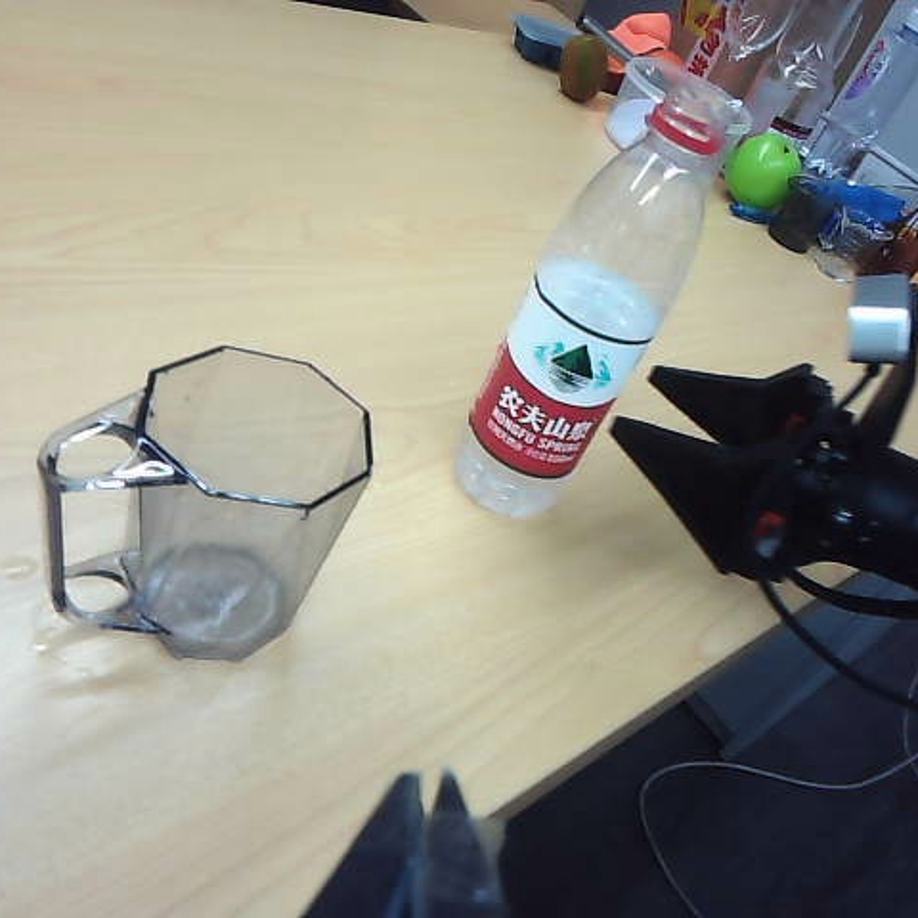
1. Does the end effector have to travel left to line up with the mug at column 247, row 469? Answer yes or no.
yes
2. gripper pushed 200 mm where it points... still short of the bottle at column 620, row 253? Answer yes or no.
yes
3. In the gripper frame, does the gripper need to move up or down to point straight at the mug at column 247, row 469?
down
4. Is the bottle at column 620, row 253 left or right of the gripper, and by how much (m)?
right by 0.053 m
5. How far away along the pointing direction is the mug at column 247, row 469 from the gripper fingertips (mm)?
roughly 232 mm
